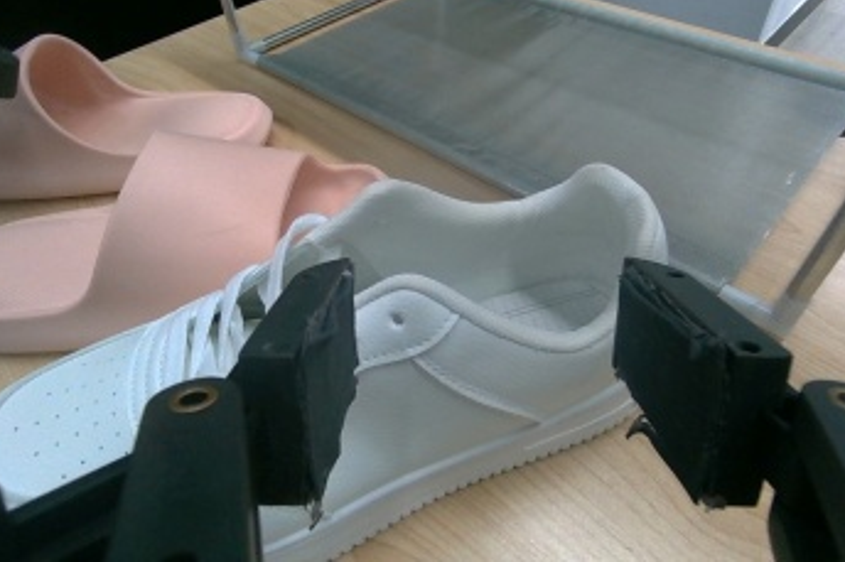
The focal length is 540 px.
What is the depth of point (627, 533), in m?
0.20
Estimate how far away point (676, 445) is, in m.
0.08
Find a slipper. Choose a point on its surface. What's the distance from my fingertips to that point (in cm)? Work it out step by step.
Where the fingertips would meet: pixel (483, 297), depth ≈ 11.2 cm
Slipper: pixel (50, 143), depth ≈ 34.0 cm
Forward = object depth − fingertip depth = 34.0 − 11.2 = 22.8 cm
Right of the fingertips ≈ -26.0 cm
Down from the fingertips ≈ -8.6 cm
Straight-line distance = √(forward² + right² + down²) = √(22.8² + (-26.0)² + (-8.6)²) = 35.6 cm
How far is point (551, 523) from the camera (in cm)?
20.8
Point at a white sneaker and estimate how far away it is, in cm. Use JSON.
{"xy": [487, 278], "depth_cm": 24.1}
